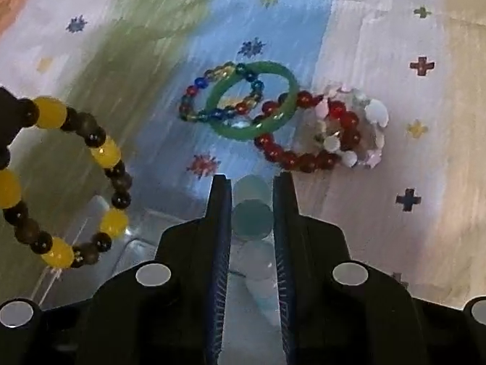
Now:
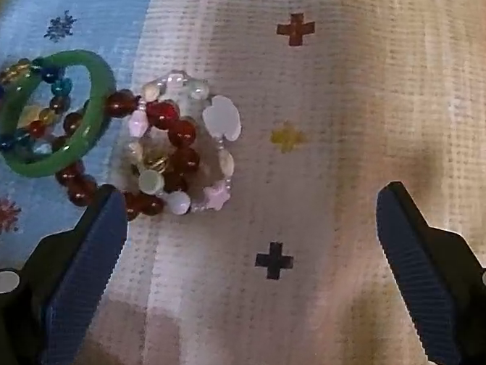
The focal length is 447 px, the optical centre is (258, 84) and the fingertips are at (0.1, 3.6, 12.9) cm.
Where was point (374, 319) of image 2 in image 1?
[469, 245]
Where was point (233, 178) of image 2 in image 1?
[383, 149]
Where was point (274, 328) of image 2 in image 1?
[406, 243]
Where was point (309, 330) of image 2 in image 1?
[429, 247]
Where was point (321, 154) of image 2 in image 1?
[438, 141]
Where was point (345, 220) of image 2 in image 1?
[452, 182]
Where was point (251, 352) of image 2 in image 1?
[390, 257]
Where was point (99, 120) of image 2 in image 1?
[292, 107]
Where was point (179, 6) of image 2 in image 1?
[344, 45]
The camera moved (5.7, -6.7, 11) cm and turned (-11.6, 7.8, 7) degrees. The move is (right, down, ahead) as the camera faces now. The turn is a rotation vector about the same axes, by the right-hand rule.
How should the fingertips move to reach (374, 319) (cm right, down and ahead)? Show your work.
In image 1: (469, 245)
Lens distortion: significant, but it mostly cancels in the depth
Without the rotation = (469, 245) rotated by (11.6, -7.8, -7) degrees = (402, 123)
Parallax in y = 123 - 319 = -196 px
Pixels from centre = 123 - 84 = 39 px
Depth = (focal length * move down - pixels from centre * move ahead) / parallax = (447 * (-6.7) - 39 * 11) / (-196) = (-2994.9 - 429) / (-196) = -3423.9 / (-196) = 17.5 cm
Right of the camera ~ 5.2 cm
Down from the camera ~ 10.5 cm
Offset = (right, down, depth) - fingertips = (5.2, 10.5, 17.5) - (0.1, 3.6, 12.9) = (5.1, 6.9, 4.6) cm
If I closed now, would that point be between the fingertips? no
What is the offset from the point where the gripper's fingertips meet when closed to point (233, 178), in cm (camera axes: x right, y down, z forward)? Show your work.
In image 1: (383, 149)
Lens distortion: small
Without the rotation = (383, 149) rotated by (11.6, -7.8, -7) degrees = (320, 46)
Parallax in y = 46 - 178 = -132 px
Pixels from centre = 46 - 84 = -38 px
Depth = (focal length * move down - pixels from centre * move ahead) / parallax = (447 * (-6.7) - (-38) * 11) / (-132) = (-2994.9 - (-418)) / (-132) = -2576.9 / (-132) = 19.5 cm
Right of the camera = (x - centre x) * depth / focal length = (233 - 258) * 19.5 / 447 = -1.1 cm
Down from the camera = (y - centre y) * depth / focal length = (178 - 84) * 19.5 / 447 = 4.1 cm
Offset = (right, down, depth) - fingertips = (-1.1, 4.1, 19.5) - (0.1, 3.6, 12.9) = (-1.2, 0.5, 6.6) cm
If I closed now, would that point be between the fingertips? no
